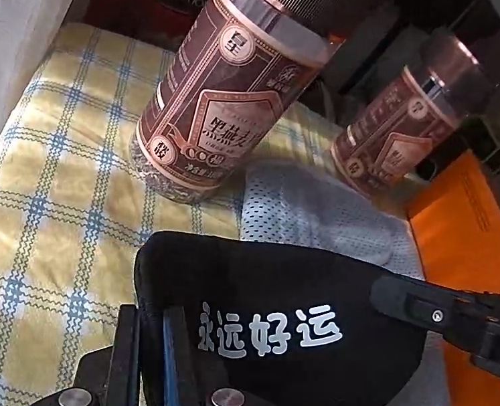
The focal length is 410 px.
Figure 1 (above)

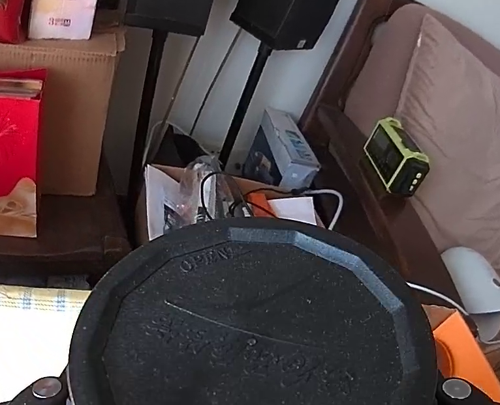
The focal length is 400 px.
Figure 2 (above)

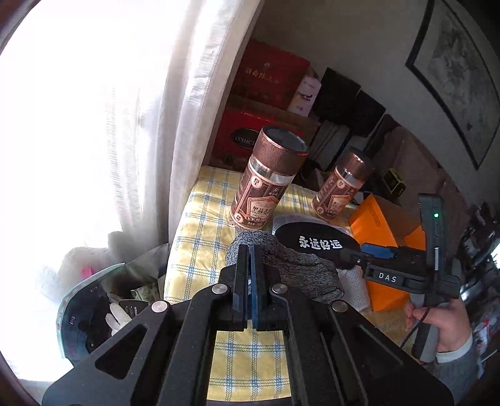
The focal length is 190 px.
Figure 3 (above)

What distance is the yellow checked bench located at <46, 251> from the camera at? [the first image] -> Looks like 7 inches.
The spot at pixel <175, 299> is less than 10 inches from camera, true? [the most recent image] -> Yep
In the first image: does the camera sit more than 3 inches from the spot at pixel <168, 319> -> Yep
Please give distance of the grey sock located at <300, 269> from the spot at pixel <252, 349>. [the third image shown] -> Looks like 5 inches.
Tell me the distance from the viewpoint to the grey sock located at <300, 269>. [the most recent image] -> Roughly 6 inches.
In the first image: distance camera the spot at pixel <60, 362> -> I'd estimate 6 inches.
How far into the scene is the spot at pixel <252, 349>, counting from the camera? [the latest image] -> The spot at pixel <252, 349> sits about 7 inches away.
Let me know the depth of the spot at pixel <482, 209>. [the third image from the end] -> It's 13 inches away.
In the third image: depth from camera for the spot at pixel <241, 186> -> I'd say 11 inches.
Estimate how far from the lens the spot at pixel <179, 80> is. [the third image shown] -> Looks like 10 inches.
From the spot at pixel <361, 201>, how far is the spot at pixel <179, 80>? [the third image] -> Roughly 37 inches in a straight line.
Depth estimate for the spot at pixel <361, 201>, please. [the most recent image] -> Roughly 34 inches from the viewpoint.
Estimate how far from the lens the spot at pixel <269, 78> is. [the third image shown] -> Roughly 21 inches from the viewpoint.
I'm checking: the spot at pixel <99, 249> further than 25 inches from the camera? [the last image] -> Nope
